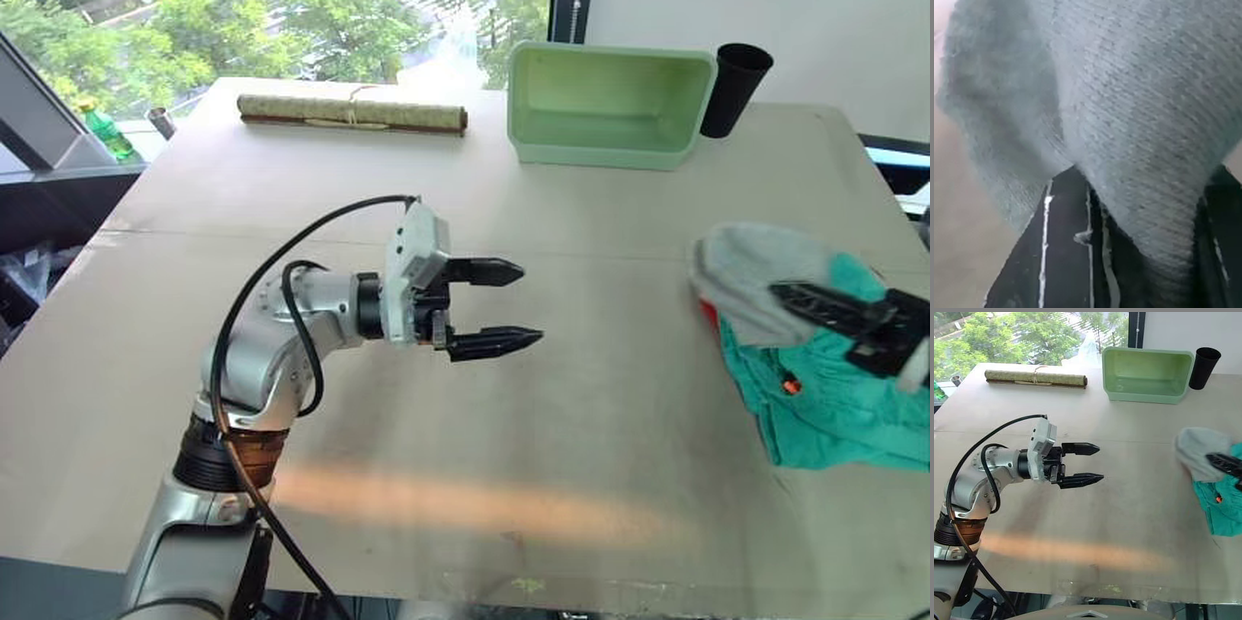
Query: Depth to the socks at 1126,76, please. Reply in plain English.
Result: It's about 6.5 centimetres away.
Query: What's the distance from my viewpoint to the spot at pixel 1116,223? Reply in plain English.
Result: Around 6.7 centimetres.
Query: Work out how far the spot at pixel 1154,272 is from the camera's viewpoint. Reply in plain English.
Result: 6.7 centimetres.
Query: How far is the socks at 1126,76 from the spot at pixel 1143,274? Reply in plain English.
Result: Looks like 2.4 centimetres.
